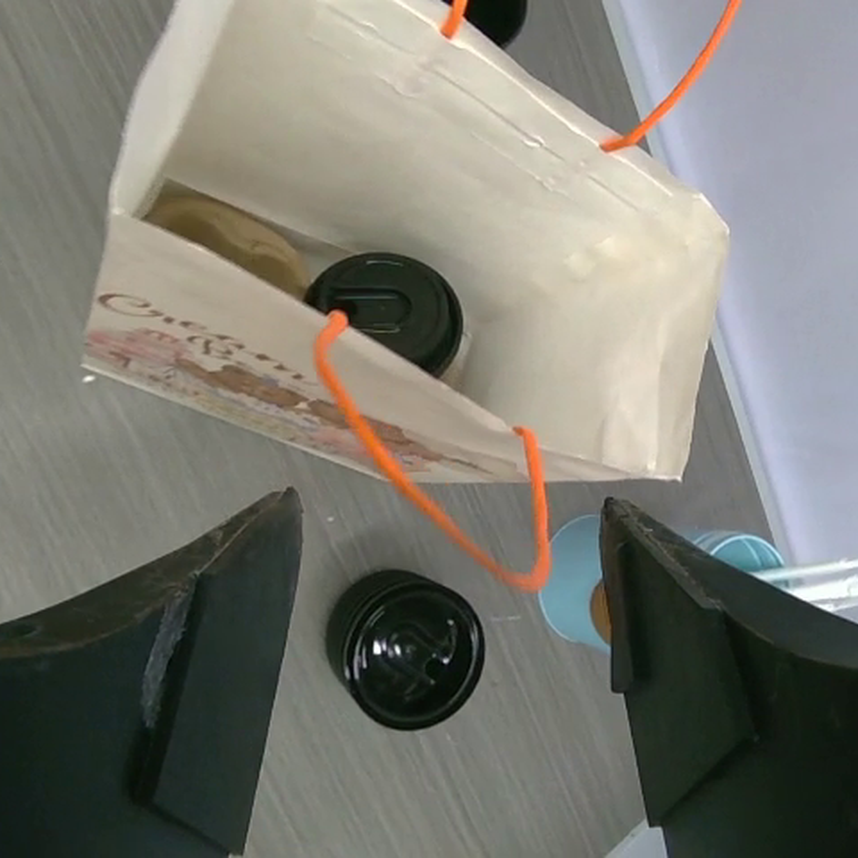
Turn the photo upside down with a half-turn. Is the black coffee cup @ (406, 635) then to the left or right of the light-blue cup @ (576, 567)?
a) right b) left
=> a
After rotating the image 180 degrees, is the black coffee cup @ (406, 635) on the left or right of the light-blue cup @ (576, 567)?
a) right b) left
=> a
